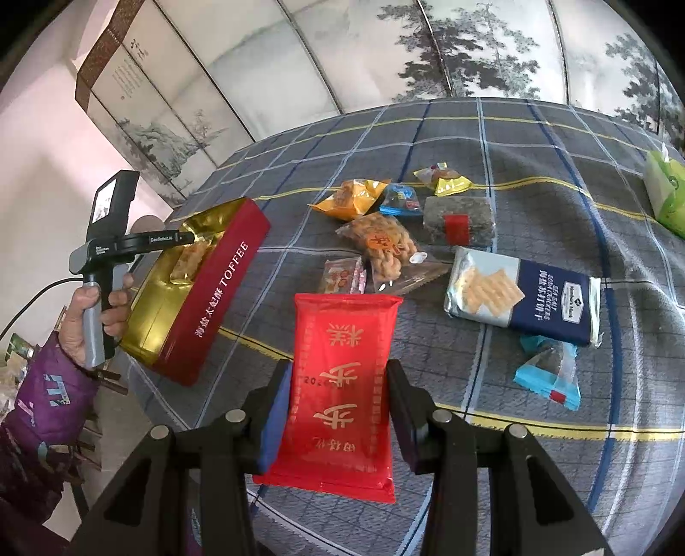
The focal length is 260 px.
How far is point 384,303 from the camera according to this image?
134mm

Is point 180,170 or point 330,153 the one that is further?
point 180,170

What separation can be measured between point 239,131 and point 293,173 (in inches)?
42.57

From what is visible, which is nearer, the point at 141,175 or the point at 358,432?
the point at 358,432

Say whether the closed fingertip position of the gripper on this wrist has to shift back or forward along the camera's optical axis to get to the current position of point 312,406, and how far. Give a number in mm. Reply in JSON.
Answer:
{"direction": "back", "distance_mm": 23}

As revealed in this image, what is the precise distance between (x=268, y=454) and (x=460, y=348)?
0.132 m

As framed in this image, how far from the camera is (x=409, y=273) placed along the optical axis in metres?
0.191

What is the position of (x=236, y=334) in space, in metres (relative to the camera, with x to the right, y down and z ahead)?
(-0.099, 0.037, 0.242)

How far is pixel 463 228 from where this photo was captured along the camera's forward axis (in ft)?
0.588

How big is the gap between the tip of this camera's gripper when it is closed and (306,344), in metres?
0.021

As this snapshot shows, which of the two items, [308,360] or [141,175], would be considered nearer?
[308,360]

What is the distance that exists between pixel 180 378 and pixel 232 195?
389 millimetres

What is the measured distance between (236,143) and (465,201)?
57.32 inches

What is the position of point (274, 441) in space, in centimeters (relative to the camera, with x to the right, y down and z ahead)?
(-2.1, 4.8, 7.6)

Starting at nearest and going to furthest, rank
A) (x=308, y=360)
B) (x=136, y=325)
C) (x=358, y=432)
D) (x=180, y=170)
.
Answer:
1. (x=358, y=432)
2. (x=308, y=360)
3. (x=136, y=325)
4. (x=180, y=170)

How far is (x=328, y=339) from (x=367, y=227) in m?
0.130

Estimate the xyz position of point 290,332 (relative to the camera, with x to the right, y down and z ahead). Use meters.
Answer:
(-0.039, 0.030, 0.214)

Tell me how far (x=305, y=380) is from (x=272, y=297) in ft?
0.485

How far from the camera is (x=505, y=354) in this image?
0.138 metres

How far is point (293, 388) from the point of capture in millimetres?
112

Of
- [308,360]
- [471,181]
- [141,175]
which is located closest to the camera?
[308,360]

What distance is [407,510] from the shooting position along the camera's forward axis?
4.27 inches

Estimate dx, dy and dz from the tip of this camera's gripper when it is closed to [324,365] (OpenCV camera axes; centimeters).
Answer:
(-0.7, -0.5, -1.2)

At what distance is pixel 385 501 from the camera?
0.273 ft

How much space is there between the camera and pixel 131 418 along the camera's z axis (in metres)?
1.216

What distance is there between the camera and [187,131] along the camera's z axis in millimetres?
1211

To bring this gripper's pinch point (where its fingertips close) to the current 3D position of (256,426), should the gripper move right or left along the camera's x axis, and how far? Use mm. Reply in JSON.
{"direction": "left", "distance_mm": 26}
